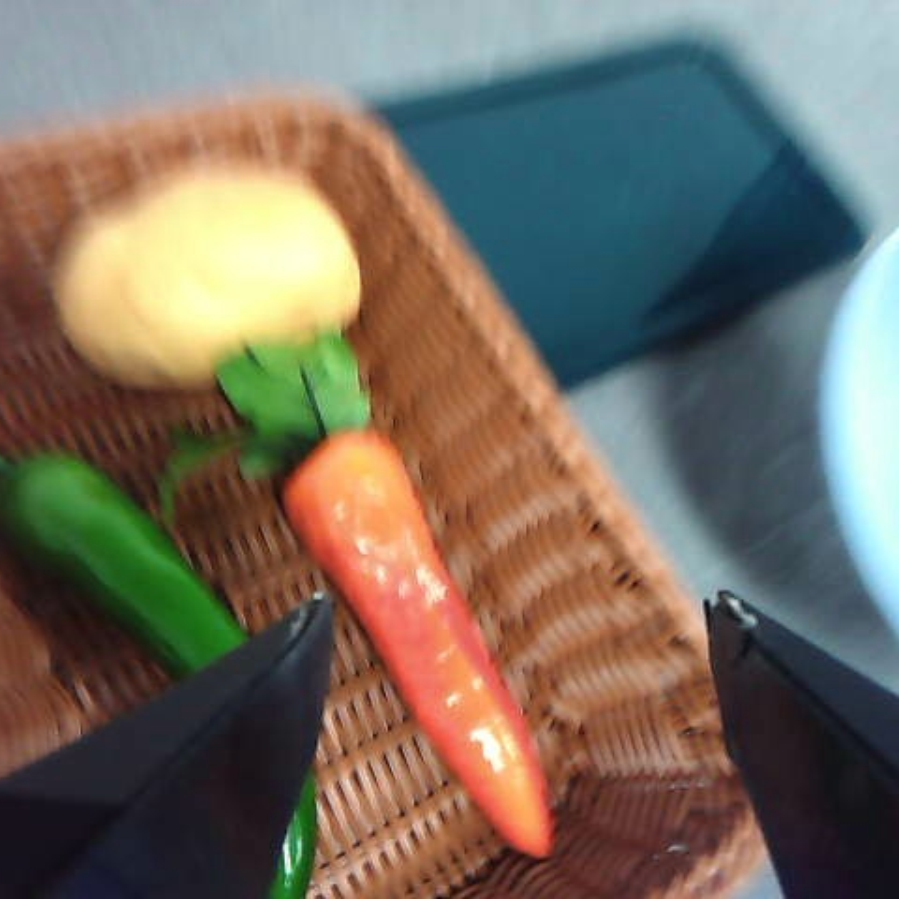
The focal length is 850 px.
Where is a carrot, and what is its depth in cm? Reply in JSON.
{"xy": [409, 609], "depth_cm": 25.8}
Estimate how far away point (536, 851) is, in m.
0.258
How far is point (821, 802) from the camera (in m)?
0.097
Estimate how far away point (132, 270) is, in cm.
25.2
